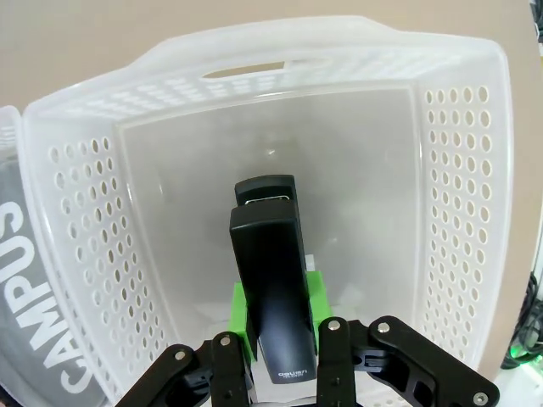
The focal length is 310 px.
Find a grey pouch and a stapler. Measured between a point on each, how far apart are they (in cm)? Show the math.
Grey pouch: at (25, 322), depth ≈ 14.8 cm
Stapler: at (270, 281), depth ≈ 12.2 cm
Gap across the image ≈ 17.2 cm
Depth gap = 14.8 - 12.2 = 2.6 cm
Distance = √(gap across the image² + depth gap²) = √(17.2² + 2.6²) = 17.4 cm
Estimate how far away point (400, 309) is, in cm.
21.2
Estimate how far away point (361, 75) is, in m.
0.155
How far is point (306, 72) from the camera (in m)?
0.135
